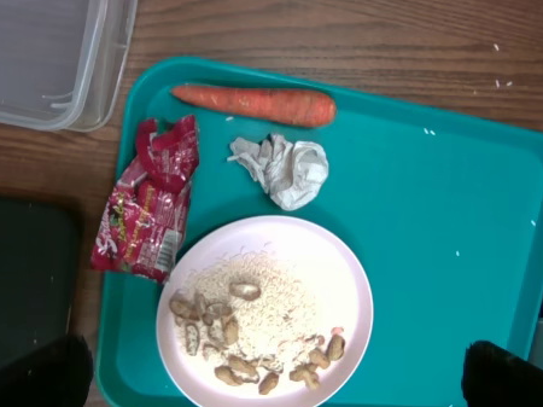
In a 1x2 grid whose cells are indexed by decreasing x, which cell contains the red wrapper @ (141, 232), column 1 or column 0? -> column 1
Would it be wrong to deny that the red wrapper is to the right of the carrot, from the camera's perspective? -> no
In pixel coordinates with the origin at the top-left and y increasing downward, which has the larger y value: the red wrapper or the carrot? -> the red wrapper
If y increases upward from the bottom of the image, is the y of the red wrapper minus the y of the carrot negative or positive? -> negative
